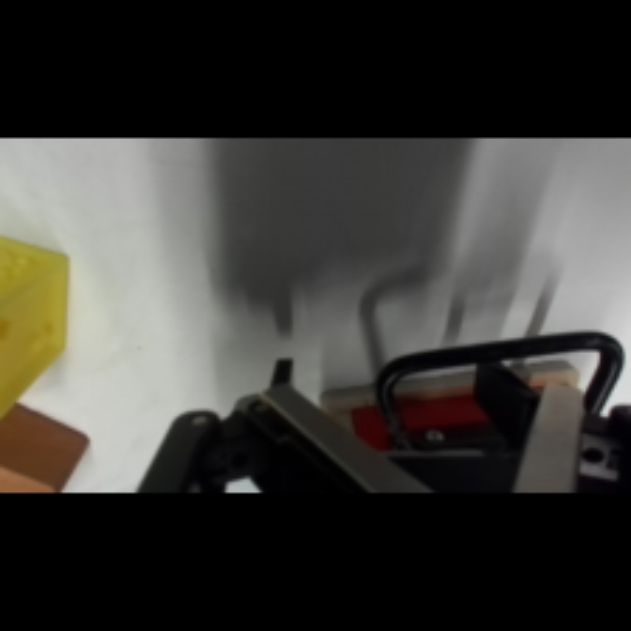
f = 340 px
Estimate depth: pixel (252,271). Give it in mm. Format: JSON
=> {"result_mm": 168}
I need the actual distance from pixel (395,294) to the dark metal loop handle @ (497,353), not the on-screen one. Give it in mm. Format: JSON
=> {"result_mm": 57}
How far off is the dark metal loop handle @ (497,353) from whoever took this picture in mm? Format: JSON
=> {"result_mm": 141}
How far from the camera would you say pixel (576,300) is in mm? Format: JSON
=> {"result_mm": 188}
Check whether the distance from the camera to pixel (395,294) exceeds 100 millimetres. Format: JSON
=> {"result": true}
